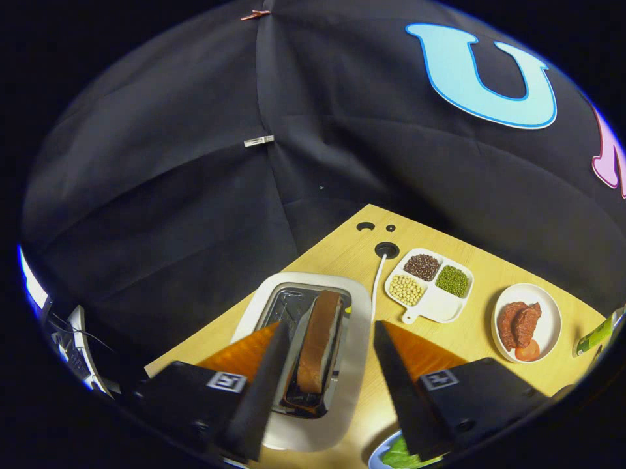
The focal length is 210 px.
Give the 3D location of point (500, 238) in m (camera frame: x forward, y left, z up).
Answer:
(0.377, -0.457, -0.006)

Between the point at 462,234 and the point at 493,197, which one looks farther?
the point at 462,234

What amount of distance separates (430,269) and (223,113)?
71.8 centimetres

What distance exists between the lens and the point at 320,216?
2.708 feet

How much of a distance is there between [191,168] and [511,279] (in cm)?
88.4

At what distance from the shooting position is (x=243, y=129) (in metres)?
0.58

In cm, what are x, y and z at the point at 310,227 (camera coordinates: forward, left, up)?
(86.5, 1.0, 3.2)

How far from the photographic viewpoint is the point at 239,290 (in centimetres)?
83.2

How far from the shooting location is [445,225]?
493 millimetres

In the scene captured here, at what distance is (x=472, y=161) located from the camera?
0.34 m

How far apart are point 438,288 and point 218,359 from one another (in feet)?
1.19

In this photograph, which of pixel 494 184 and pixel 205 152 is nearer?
pixel 494 184

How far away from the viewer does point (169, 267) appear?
23.28 inches

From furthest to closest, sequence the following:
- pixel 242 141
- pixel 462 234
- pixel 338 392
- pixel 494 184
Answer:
pixel 242 141 → pixel 462 234 → pixel 494 184 → pixel 338 392

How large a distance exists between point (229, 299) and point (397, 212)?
745 millimetres

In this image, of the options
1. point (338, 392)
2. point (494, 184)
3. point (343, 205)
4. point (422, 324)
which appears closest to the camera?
point (338, 392)

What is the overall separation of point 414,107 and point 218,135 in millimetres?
537

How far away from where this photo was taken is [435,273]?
35.1 centimetres

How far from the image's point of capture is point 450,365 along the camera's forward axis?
6.7 cm

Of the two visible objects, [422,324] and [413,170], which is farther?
[413,170]

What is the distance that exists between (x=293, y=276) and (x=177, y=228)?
0.54 meters

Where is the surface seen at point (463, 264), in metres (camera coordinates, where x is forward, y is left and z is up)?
(0.372, -0.322, -0.071)

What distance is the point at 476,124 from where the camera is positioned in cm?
28.3
